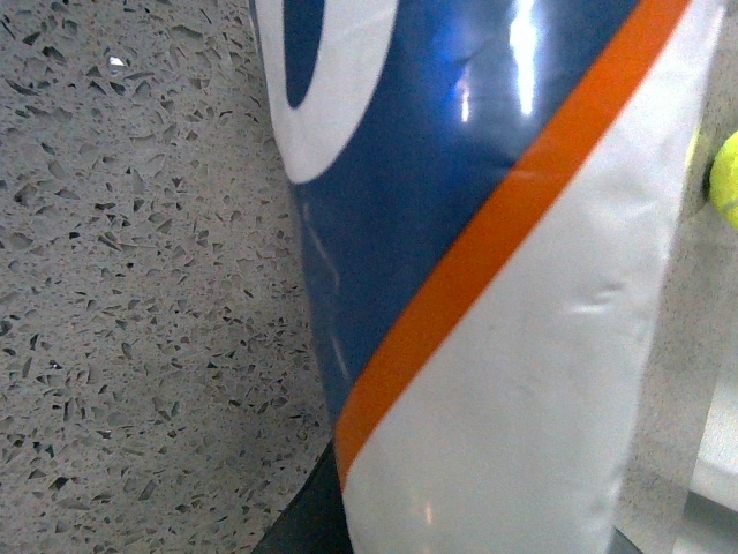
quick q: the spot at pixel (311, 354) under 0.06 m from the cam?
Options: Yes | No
No
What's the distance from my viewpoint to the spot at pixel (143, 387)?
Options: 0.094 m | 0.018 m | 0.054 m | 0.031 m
0.094 m
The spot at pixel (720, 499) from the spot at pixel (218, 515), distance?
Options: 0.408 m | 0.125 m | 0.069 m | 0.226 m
0.408 m
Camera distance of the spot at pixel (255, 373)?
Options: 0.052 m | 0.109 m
0.109 m
